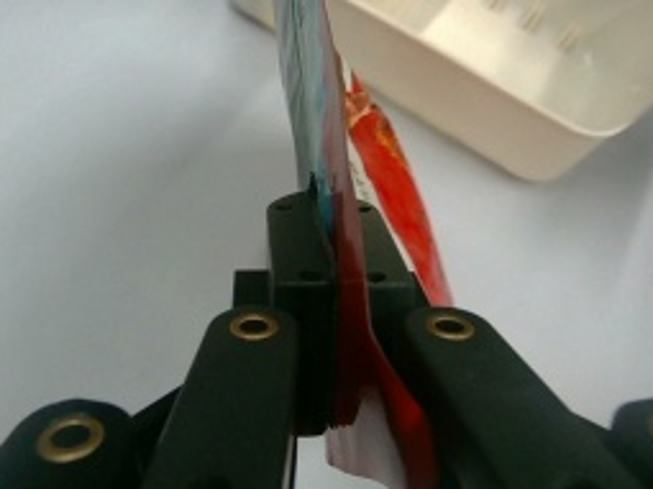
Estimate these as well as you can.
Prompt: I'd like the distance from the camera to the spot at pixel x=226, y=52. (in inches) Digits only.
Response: 12.0

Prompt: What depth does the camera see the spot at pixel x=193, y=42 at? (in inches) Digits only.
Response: 11.9

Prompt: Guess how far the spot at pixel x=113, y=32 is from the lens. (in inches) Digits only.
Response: 11.5

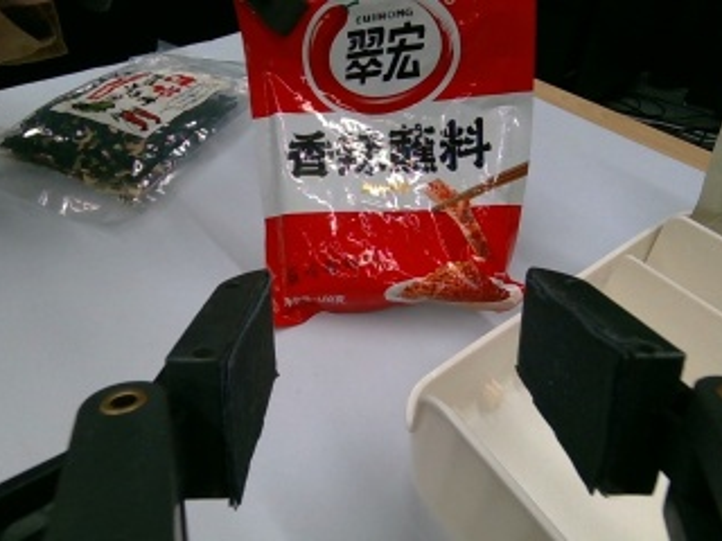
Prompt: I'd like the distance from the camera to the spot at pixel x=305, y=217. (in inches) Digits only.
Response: 11.1

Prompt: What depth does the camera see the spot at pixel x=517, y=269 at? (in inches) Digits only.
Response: 12.4

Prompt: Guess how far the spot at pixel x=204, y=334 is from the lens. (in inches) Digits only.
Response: 3.0

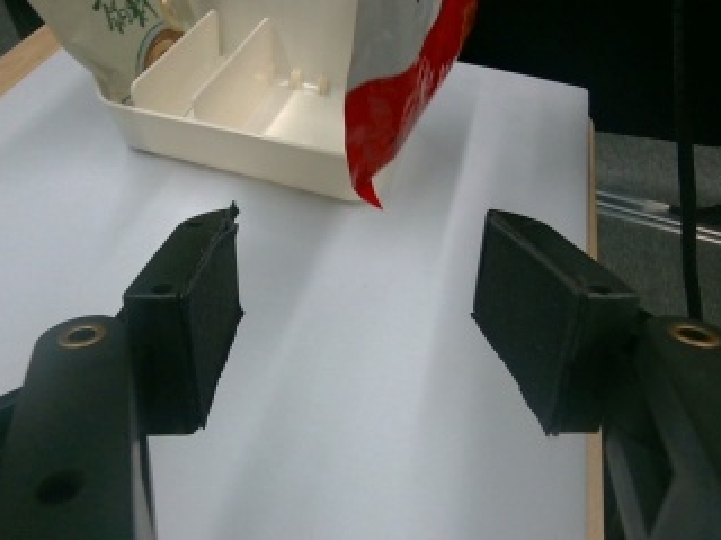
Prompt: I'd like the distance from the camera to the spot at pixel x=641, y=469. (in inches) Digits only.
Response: 2.8

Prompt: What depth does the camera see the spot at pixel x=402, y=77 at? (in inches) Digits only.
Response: 7.0

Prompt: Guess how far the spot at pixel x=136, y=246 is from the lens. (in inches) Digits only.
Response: 12.9

